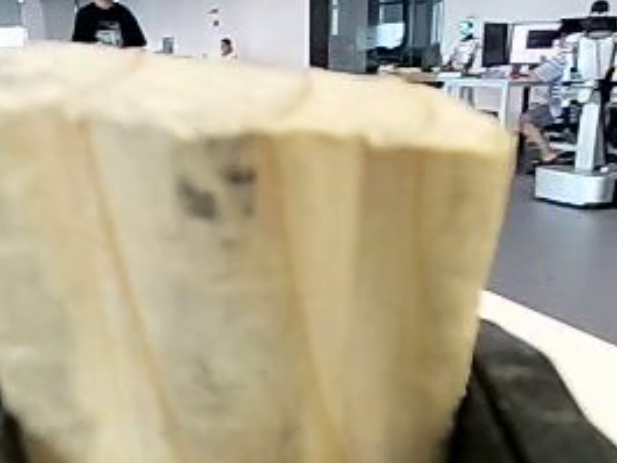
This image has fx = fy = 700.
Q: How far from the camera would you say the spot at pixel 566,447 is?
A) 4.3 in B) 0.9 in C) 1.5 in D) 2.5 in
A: D)
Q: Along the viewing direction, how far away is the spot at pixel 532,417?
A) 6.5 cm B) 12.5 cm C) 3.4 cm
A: A)
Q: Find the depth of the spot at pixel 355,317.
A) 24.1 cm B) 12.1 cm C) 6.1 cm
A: C)
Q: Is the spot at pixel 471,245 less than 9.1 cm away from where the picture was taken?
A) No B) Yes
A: B)
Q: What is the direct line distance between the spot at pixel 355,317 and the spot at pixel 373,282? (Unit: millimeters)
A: 4 mm
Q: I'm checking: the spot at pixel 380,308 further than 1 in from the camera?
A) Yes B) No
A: A)
